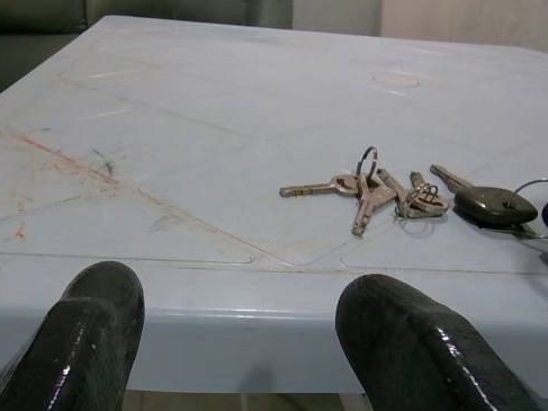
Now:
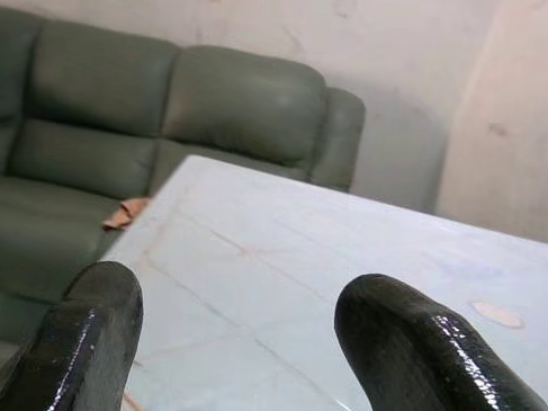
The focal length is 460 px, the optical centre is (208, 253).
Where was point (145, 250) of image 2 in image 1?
[59, 73]
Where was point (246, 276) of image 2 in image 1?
[158, 79]
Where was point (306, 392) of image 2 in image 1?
[205, 129]
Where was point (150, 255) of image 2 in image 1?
[63, 75]
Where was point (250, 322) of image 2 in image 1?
[158, 100]
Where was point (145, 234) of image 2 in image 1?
[59, 65]
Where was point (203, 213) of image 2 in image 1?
[117, 49]
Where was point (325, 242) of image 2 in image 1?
[240, 56]
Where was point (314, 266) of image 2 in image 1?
[226, 68]
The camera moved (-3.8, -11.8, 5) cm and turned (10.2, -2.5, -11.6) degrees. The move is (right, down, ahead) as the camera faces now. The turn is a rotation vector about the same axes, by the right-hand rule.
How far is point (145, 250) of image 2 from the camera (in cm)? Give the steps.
Match in image 1: (59, 73)
Lens distortion: small
Corrected for the turn = (59, 73) rotated by (-10.2, 2.5, 11.6) degrees = (117, 141)
Parallax in y = 141 - 250 = -109 px
Pixels from centre = 141 - 253 = -112 px
Depth = (focal length * move down - pixels from centre * move ahead) / parallax = (460 * (-11.8) - (-112) * 5) / (-109) = (-5428 - (-560)) / (-109) = -4868 / (-109) = 44.7 cm
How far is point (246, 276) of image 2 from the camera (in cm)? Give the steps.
Match in image 1: (158, 79)
Lens distortion: small
Corrected for the turn = (158, 79) rotated by (-10.2, 2.5, 11.6) degrees = (206, 163)
Parallax in y = 163 - 276 = -113 px
Pixels from centre = 163 - 253 = -90 px
Depth = (focal length * move down - pixels from centre * move ahead) / parallax = (460 * (-11.8) - (-90) * 5) / (-113) = (-5428 - (-450)) / (-113) = -4978 / (-113) = 44.1 cm
